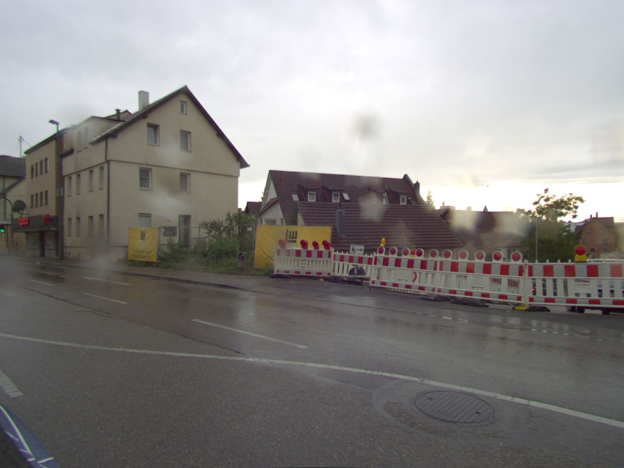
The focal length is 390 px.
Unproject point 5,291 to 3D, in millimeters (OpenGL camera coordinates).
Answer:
(-9685, -1789, -12613)

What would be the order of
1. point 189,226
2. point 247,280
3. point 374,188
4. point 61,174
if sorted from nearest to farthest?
point 247,280 → point 189,226 → point 61,174 → point 374,188

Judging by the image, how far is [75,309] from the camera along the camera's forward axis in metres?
9.00

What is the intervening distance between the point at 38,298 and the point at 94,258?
16342 mm

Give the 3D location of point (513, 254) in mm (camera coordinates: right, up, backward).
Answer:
(26556, -2584, -50397)

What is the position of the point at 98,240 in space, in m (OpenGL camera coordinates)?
(-13.54, -0.36, -25.13)

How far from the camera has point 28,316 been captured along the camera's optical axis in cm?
831

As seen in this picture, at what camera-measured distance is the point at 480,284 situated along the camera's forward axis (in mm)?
12642

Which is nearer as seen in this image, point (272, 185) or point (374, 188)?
point (272, 185)

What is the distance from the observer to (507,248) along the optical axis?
49500 millimetres

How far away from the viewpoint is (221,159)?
29.7 m

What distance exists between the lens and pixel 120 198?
24284 millimetres

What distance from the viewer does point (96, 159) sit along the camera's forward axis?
2532 cm

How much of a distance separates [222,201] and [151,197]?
5.51 metres

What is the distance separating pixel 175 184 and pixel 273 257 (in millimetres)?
14457

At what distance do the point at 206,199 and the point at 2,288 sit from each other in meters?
16.2

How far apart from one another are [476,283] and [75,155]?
91.8 ft

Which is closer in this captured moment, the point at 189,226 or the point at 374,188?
the point at 189,226

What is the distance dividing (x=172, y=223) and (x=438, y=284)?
65.9ft

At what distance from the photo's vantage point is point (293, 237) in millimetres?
15238

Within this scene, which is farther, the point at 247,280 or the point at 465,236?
the point at 465,236

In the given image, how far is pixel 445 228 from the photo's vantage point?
92.3 feet

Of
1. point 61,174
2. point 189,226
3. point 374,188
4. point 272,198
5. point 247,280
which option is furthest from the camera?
point 374,188
